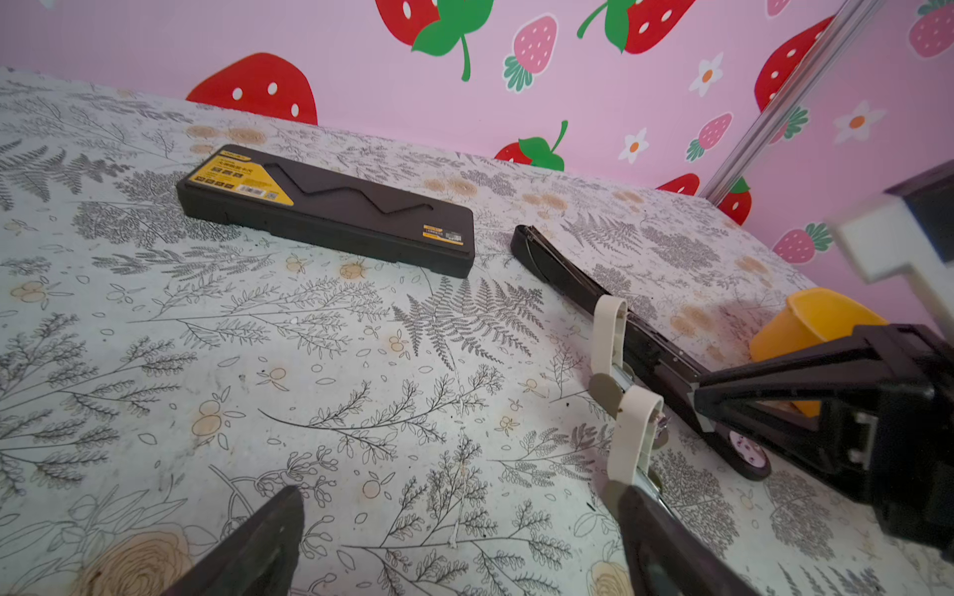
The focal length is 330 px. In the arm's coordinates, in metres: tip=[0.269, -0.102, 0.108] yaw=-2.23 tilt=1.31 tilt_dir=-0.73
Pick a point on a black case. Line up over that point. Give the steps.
Black case: at (330, 216)
Going straight down, the gripper lands at: (409, 587)
Gap right in the picture ~ -0.100 m
Gap up in the picture ~ 0.229 m
Picture right, in the arm's axes = (cos(yaw), sin(yaw)) = (cos(-2.23), sin(-2.23)) = (-0.612, -0.790)
Picture up, in the arm's axes = (-sin(yaw), cos(yaw)) = (0.790, -0.612)
Move = gap right * picture right + gap up * picture up = -0.100 * (-0.612, -0.790) + 0.229 * (0.790, -0.612) = (0.242, -0.061) m
Goal = tip + move = (0.269, -0.102) + (0.242, -0.061) = (0.511, -0.163) m
Distance to move = sqrt(0.242**2 + (-0.061)**2) = 0.250 m
Lined up to begin with (within 0.02 m)? 0.250 >= 0.02, so no
